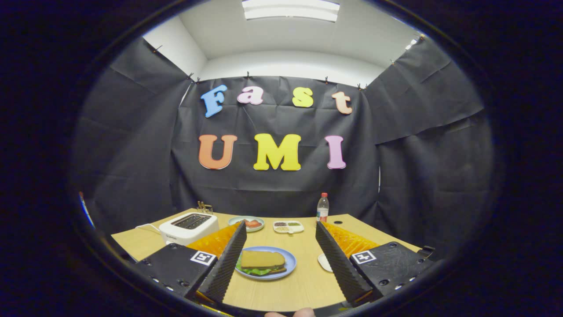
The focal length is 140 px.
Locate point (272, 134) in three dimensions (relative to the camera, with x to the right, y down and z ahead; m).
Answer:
(-0.107, -0.238, 1.097)

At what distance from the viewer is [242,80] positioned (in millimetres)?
1132

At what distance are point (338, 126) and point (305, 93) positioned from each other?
1.476 feet

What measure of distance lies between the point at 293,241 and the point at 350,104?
1.35m

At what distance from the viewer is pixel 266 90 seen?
3.752ft

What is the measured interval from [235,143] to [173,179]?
66.8cm

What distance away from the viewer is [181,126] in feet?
3.16

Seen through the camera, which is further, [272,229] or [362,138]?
[362,138]

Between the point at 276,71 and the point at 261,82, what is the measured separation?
0.798 ft

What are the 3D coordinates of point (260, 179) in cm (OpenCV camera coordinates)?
(-18.6, 15.8, 103.8)

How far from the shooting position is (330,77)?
1.20m

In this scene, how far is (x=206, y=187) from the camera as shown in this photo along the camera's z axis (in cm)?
97.0

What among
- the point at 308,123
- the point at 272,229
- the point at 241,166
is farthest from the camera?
the point at 308,123

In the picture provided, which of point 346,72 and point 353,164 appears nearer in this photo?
point 353,164

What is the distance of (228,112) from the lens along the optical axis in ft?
3.57

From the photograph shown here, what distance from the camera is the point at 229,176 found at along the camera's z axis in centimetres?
101.5

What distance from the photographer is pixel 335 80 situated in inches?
47.04
